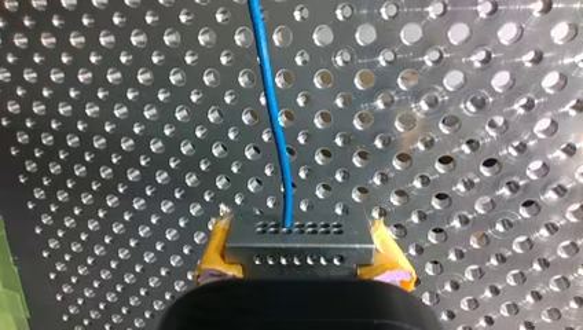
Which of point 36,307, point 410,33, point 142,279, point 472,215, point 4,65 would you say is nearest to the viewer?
point 410,33

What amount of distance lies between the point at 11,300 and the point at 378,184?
1.050ft

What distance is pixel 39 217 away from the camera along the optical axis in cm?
29.6

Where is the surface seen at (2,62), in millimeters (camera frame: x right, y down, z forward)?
(-178, -70, 252)

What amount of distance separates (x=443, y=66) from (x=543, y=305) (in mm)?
137

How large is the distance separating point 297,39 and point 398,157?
0.08 m

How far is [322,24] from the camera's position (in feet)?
0.64

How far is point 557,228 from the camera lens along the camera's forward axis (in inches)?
7.90

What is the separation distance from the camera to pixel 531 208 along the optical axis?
0.658 ft

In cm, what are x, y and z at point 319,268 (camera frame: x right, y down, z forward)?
(0.7, 2.5, 11.4)

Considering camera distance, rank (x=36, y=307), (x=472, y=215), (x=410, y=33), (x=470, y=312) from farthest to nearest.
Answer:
1. (x=36, y=307)
2. (x=470, y=312)
3. (x=472, y=215)
4. (x=410, y=33)

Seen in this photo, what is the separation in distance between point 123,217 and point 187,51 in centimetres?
12.3

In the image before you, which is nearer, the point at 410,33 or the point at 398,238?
the point at 410,33

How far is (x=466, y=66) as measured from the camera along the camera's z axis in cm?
18.4

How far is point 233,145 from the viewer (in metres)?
0.23

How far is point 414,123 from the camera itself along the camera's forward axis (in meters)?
0.20

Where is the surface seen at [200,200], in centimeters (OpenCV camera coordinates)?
(-5.7, 1.4, 25.2)

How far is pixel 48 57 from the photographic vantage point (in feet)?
0.79

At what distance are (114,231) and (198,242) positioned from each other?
0.205 feet

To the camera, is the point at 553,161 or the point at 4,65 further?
the point at 4,65

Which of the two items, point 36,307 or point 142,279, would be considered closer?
point 142,279

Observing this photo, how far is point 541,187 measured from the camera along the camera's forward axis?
19.5 cm

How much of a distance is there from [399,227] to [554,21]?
0.12 m
